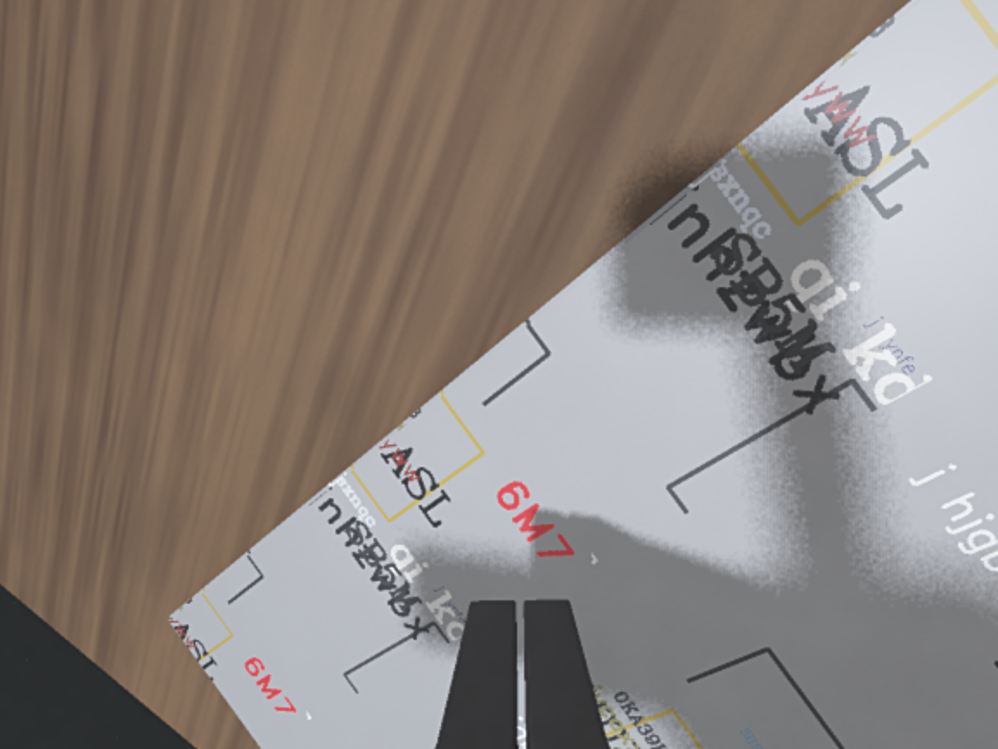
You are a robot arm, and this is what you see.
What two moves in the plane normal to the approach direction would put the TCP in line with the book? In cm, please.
Right by 3.9 cm, up by 1.8 cm
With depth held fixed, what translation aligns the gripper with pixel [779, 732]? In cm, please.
Right by 5.1 cm, down by 3.4 cm
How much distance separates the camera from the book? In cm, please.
Around 11.6 cm
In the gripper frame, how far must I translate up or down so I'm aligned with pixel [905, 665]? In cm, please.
Down by 1.3 cm
